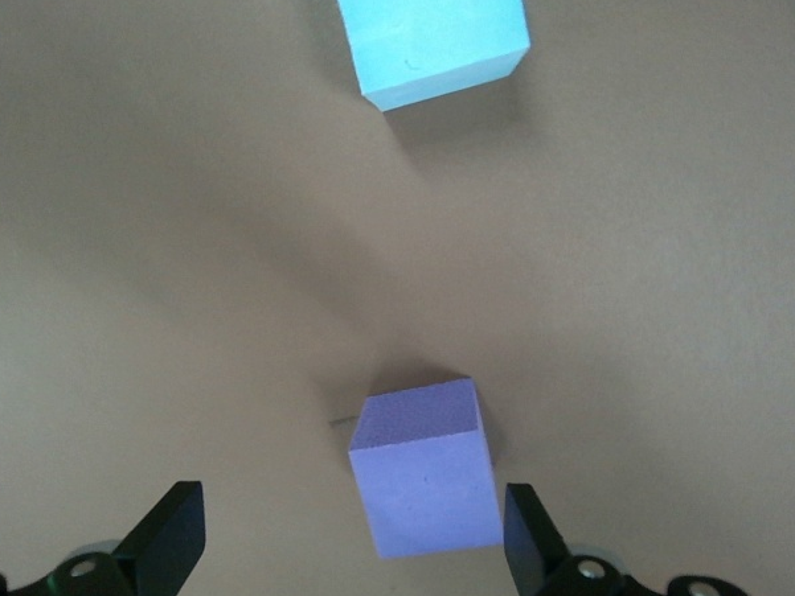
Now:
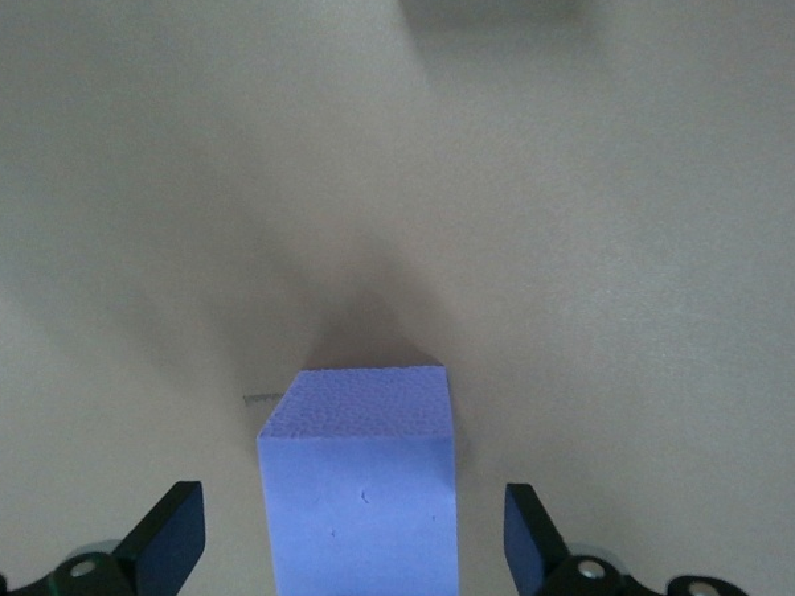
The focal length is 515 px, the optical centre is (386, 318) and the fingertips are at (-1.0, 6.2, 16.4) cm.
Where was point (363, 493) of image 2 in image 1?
[425, 478]
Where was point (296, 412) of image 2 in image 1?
[371, 429]
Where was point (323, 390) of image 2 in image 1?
[386, 410]
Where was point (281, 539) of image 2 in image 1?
[374, 517]
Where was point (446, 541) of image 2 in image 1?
[489, 502]
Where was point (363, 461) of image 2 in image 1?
[421, 457]
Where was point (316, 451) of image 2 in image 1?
[388, 454]
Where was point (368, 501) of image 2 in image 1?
[429, 483]
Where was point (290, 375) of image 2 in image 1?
[360, 402]
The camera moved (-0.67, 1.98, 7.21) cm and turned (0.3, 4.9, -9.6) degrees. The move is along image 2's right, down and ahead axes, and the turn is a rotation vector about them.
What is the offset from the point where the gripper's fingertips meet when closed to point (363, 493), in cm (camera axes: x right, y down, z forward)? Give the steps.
In image 1: (425, 478)
Lens distortion: small, but the shift is too small to rely on once the turn is undone
Estimated depth: about 14.8 cm
Right of the camera = (x - centre x) * depth / focal length = (363 - 386) * 14.8 / 515 = -0.7 cm
Down from the camera = (y - centre y) * depth / focal length = (493 - 318) * 14.8 / 515 = 5.0 cm
From the fingertips = (right, down, depth) - fingertips = (-0.7, 5.0, 14.8) - (-1.0, 6.2, 16.4) = (0.3, -1.2, -1.6) cm
Would the fingertips close on that exact spot? maybe
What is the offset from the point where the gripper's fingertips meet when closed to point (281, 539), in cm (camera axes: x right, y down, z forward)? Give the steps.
In image 1: (374, 517)
Lens distortion: small
With the camera's turn undone = (374, 517) rotated by (-0.3, -4.9, 9.6) degrees = (296, 513)
Disparity in y = 513 - 539 = -26 px
Pixels from centre = 513 - 318 = 195 px
Depth = (focal length * move down - pixels from centre * move ahead) / disparity = (515 * 1.98 - 195 * 7.21) / (-26) = (1019.7 - 1405.95) / (-26) = -386.25 / (-26) = 14.9 cm
Right of the camera = (x - centre x) * depth / focal length = (281 - 386) * 14.9 / 515 = -3.0 cm
Down from the camera = (y - centre y) * depth / focal length = (539 - 318) * 14.9 / 515 = 6.4 cm
From the fingertips = (right, down, depth) - fingertips = (-3.0, 6.4, 14.9) - (-1.0, 6.2, 16.4) = (-2.0, 0.2, -1.5) cm
Would the fingertips close on that exact spot? maybe
